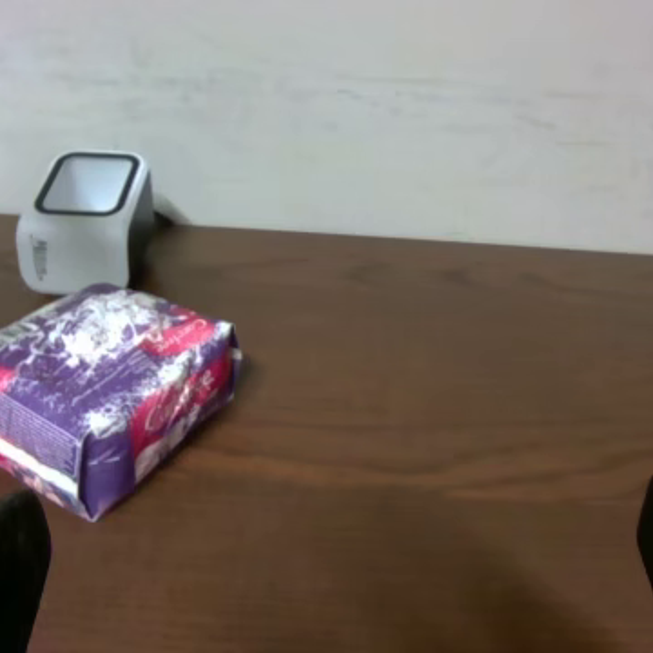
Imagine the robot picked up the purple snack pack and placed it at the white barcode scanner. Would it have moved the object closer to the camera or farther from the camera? farther
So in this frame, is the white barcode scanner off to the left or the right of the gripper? left
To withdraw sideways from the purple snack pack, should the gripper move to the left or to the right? right
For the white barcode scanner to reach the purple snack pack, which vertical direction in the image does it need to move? down
